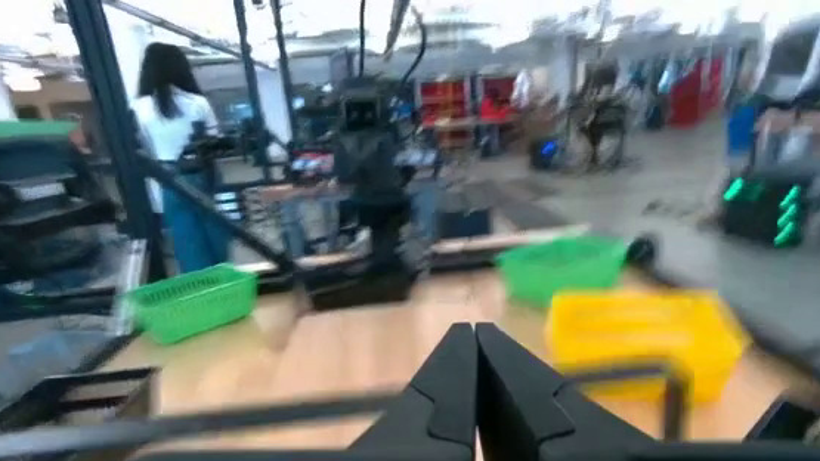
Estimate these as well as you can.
Relative to where the gripper currently aims, the black basket at (794, 421) lies 228 mm to the right and 154 mm down.
The remaining forward travel before the fingers are even with the yellow basket at (619, 325) is 343 mm.
Only counting the approach direction, the black basket at (794, 421) is forward of the fingertip plane by 159 mm.
Measured sideways from the fingers, the position of the yellow basket at (619, 325) is 181 mm to the right.
